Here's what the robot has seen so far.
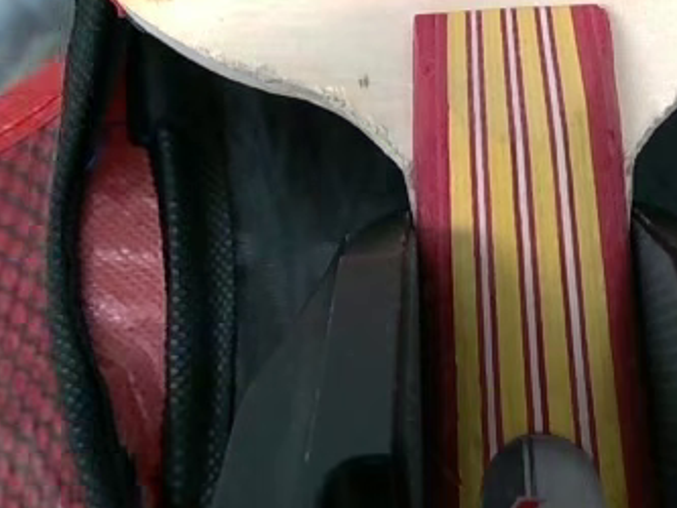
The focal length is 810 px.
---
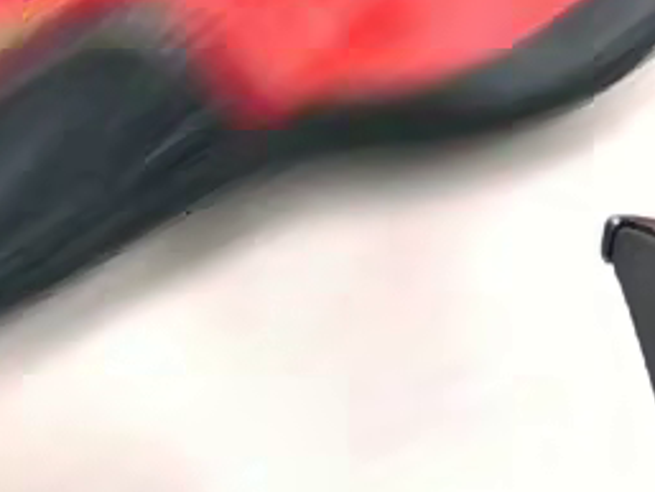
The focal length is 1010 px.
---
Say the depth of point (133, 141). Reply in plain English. 21 centimetres from the camera.
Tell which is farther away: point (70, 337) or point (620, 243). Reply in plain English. Point (70, 337).
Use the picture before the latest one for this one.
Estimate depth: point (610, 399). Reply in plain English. Roughly 8 centimetres from the viewpoint.
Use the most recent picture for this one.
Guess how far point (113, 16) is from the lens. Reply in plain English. I'd estimate 21 centimetres.
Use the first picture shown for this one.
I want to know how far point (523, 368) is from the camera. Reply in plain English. Approximately 8 centimetres.
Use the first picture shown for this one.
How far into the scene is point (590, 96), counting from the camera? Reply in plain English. Depth: 9 centimetres.
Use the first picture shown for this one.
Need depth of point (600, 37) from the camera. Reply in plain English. 9 centimetres or so.
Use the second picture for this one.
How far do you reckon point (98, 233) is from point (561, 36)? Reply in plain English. Around 11 centimetres.
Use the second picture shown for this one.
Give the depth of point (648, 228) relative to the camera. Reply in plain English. Looks like 11 centimetres.
